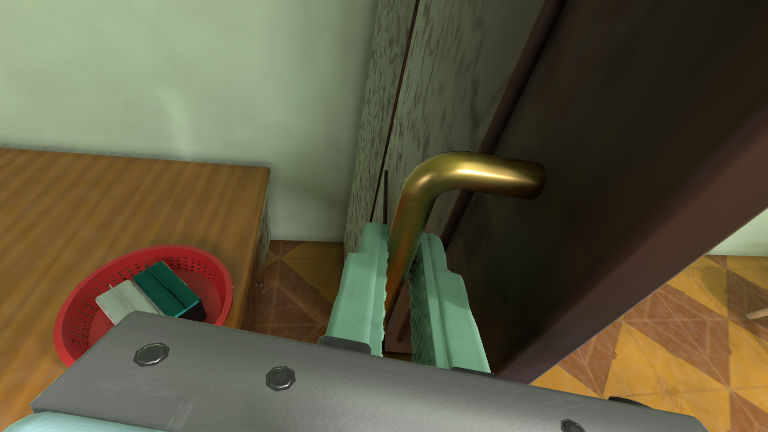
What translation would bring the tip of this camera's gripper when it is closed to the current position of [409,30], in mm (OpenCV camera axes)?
(32, -293, 356)

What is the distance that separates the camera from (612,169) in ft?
0.251

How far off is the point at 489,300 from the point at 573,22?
9.5 centimetres

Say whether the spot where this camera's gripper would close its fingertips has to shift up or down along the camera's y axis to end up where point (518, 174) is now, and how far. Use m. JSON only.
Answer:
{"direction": "up", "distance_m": 0.026}

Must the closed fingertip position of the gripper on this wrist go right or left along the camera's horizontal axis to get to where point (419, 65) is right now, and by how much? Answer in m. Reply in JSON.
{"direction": "right", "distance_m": 0.029}

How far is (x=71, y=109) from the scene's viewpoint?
0.964 metres

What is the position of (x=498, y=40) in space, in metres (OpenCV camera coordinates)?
(0.047, -0.072, 0.140)

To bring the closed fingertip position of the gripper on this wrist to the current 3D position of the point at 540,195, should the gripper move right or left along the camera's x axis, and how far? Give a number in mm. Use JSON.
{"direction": "right", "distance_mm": 41}

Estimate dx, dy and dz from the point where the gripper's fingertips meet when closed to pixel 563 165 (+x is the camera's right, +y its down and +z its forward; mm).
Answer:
(43, -28, -57)

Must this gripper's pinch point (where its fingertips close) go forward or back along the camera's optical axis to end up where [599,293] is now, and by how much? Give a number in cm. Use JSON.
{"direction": "back", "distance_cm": 7.1}

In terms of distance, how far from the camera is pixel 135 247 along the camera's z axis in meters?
0.855

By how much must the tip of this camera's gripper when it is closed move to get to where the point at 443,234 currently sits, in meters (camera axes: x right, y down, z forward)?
(0.025, -0.004, 0.029)

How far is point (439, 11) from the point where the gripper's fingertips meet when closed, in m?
0.223

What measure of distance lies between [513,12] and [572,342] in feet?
0.388

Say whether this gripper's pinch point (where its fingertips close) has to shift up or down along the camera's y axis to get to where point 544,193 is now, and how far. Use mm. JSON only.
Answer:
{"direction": "up", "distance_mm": 21}

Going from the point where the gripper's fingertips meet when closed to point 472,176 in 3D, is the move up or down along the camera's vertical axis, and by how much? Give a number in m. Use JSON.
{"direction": "up", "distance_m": 0.026}

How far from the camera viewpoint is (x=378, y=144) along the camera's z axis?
728 mm

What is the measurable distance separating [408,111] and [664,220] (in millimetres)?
334

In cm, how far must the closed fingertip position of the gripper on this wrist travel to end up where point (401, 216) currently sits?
3.9

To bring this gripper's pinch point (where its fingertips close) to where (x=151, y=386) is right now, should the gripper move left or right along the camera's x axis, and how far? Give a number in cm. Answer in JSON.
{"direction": "left", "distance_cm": 4.1}
